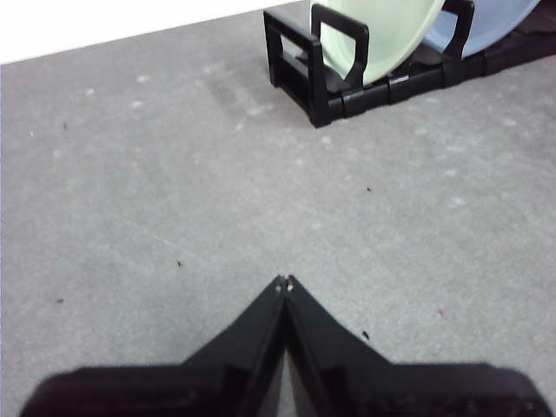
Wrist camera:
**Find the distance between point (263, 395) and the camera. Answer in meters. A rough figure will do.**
0.09m, roughly.

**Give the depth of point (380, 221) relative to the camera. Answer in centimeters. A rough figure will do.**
About 27cm from the camera.

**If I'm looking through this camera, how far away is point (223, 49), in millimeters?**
Its depth is about 547mm.

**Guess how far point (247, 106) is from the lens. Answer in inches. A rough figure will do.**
It's about 16in away.

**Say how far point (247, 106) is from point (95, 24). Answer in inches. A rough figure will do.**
Roughly 14in.

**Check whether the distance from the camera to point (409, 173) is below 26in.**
Yes

